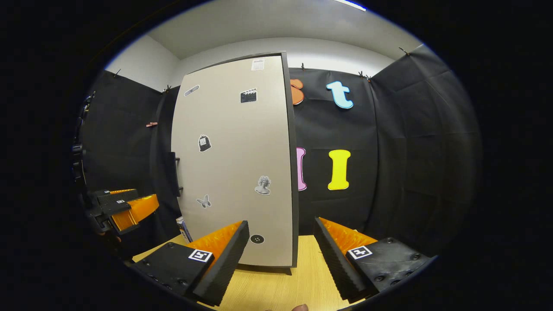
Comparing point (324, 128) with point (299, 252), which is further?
point (324, 128)

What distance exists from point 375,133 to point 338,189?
0.49m

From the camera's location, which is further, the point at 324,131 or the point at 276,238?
the point at 324,131

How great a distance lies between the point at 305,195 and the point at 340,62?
3.990 ft

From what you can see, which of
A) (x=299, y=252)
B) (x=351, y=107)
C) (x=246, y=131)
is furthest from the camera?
(x=351, y=107)

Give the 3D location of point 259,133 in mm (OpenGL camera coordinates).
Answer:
(-40, 64, -303)

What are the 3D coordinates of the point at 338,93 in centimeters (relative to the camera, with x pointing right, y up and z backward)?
(40.5, 48.9, -76.5)

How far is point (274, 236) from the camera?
308 millimetres

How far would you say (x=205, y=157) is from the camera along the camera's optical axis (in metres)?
0.32

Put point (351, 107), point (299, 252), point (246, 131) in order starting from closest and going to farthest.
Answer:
point (246, 131), point (299, 252), point (351, 107)

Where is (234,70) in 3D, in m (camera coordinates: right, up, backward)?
(-0.120, 0.284, -0.304)

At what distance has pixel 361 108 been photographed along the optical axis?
74.9 cm

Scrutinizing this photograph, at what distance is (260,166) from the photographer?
305 mm

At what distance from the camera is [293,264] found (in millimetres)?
308

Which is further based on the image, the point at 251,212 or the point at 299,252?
the point at 299,252

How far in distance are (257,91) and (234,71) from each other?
11.8 cm

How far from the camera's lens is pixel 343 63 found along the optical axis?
2.599ft

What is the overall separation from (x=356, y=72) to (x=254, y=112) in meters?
1.07

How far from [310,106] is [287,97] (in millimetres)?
544

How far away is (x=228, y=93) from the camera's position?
0.31m

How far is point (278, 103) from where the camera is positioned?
0.30m

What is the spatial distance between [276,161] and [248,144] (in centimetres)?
7.7

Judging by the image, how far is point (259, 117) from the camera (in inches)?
11.88
